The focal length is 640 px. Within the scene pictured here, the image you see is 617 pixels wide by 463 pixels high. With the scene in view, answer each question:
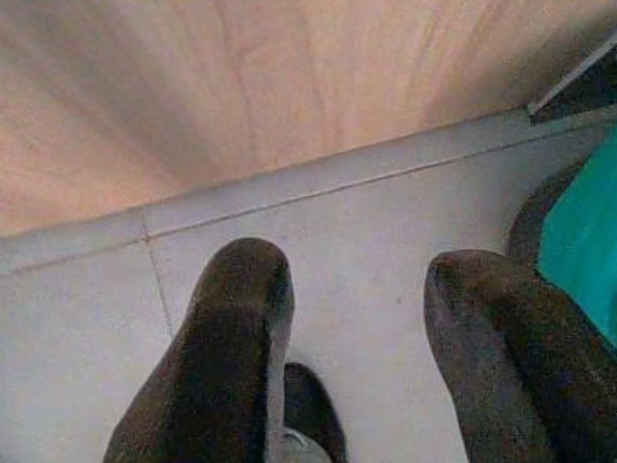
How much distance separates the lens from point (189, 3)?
0.256 metres

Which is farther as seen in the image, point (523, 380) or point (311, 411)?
point (311, 411)

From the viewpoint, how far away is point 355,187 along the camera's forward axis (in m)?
0.639

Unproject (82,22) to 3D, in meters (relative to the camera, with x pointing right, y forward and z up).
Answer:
(-0.088, 0.250, 0.082)

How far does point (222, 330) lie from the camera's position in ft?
0.229

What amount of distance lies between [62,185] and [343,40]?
0.881 ft

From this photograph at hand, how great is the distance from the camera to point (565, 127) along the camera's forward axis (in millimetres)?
630

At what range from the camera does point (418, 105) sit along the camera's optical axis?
0.499 metres

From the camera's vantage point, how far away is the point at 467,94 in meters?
0.504

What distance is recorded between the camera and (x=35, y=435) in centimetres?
61.9

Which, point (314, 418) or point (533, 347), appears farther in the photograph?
point (314, 418)

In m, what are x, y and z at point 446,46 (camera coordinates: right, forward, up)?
(0.082, 0.377, 0.109)

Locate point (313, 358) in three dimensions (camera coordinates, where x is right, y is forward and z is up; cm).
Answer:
(0.6, 62.7, -12.8)

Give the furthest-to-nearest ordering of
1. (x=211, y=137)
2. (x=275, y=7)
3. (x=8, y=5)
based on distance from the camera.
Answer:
(x=211, y=137) → (x=275, y=7) → (x=8, y=5)

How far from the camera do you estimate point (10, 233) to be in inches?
24.13

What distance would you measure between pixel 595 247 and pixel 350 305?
0.297 meters

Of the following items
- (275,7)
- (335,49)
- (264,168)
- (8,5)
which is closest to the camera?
(8,5)

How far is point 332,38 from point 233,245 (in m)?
0.254

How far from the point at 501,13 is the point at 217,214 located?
36.7cm

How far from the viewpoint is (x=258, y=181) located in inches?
25.13

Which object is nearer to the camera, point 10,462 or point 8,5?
point 8,5

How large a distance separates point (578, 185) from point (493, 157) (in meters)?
0.226

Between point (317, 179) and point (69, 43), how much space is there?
0.391 metres
